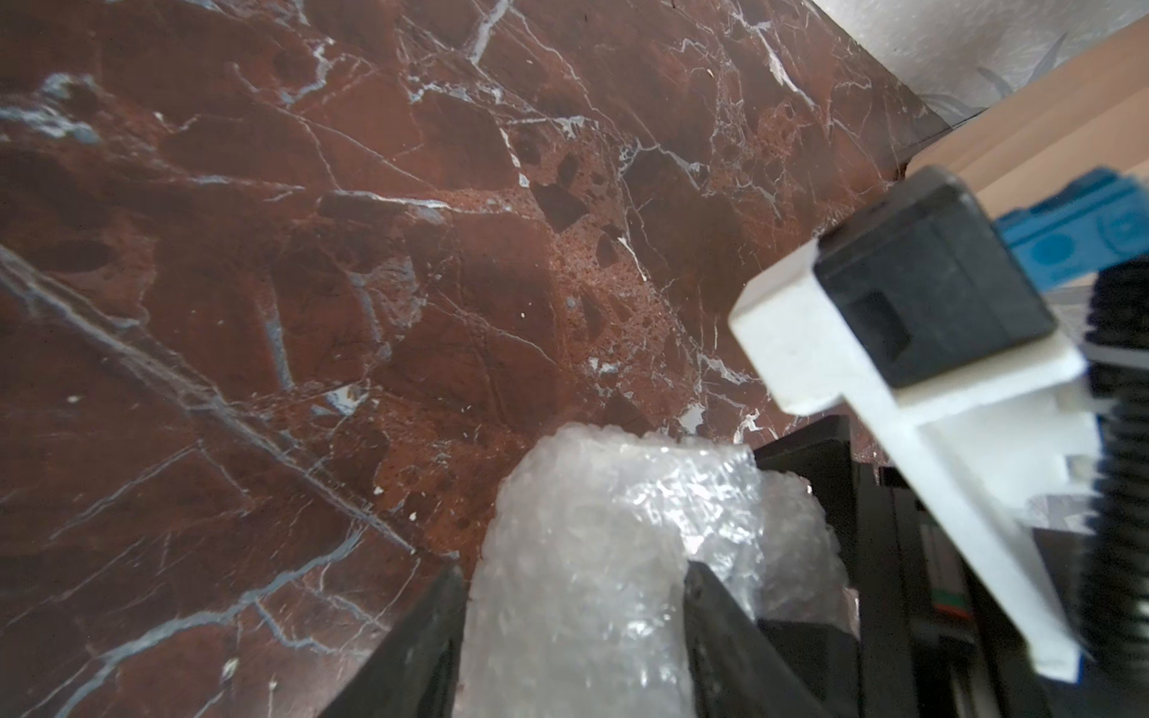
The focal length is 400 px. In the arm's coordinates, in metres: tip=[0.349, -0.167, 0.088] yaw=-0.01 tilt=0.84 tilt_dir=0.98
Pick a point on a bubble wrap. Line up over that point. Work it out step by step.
Bubble wrap: at (664, 519)
Where the gripper would land: (471, 530)
Offset right in the picture ≈ 0.029 m
Offset up in the picture ≈ 0.011 m
Picture right, in the arm's axes = (cos(yaw), sin(yaw)) = (cos(-0.01), sin(-0.01)) = (1.000, -0.010)
Picture up, in the arm's axes = (-sin(yaw), cos(yaw)) = (0.010, 1.000)
Move = offset right × picture right + offset up × picture up = 0.029 × (1.000, -0.010) + 0.011 × (0.010, 1.000) = (0.029, 0.011) m
New position = tip + move = (0.349, -0.167) + (0.029, 0.011) = (0.378, -0.156) m
Length of the move = √(0.029² + 0.011²) = 0.031 m
Lined up already (within 0.02 m)? 0.031 ≥ 0.02, so no
